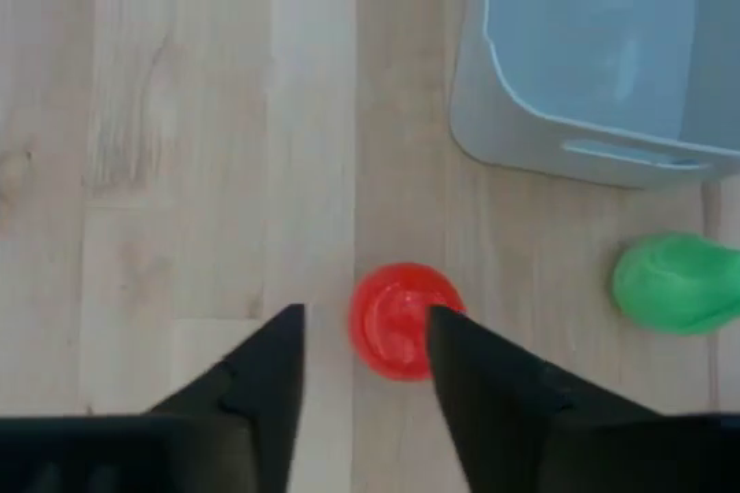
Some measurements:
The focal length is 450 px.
Would a small rightward step of the gripper, as seen by the wrist camera, shrink its side-to-side gap to the green round toy?
Answer:
Yes
If the gripper's lateral error is its position minus the green round toy's, with rightward positive in the camera view, is that error positive or negative?
Answer:
Negative
